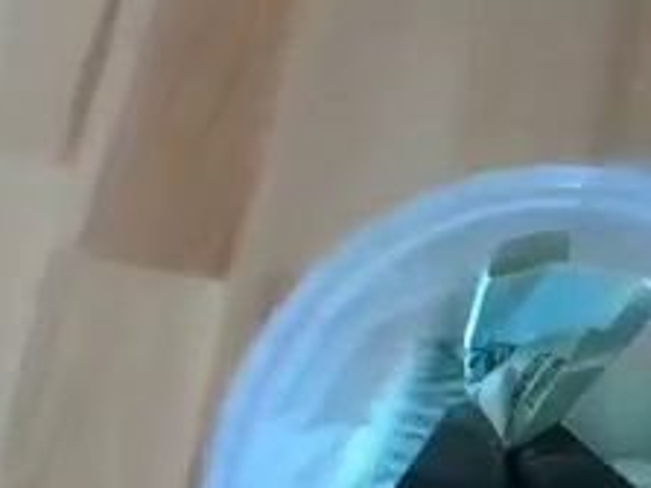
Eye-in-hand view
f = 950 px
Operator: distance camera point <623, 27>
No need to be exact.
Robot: about 24 centimetres
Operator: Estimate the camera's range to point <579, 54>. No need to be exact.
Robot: about 24 centimetres
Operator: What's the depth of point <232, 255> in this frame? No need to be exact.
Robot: about 23 centimetres
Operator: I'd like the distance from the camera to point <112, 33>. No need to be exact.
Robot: about 25 centimetres
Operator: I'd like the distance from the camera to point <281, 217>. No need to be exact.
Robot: about 23 centimetres
